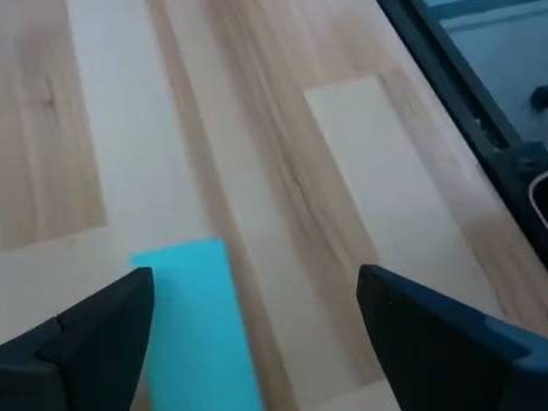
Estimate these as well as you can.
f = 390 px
* **tool tip to the light blue bar seen at (197, 339):** 2.2 cm
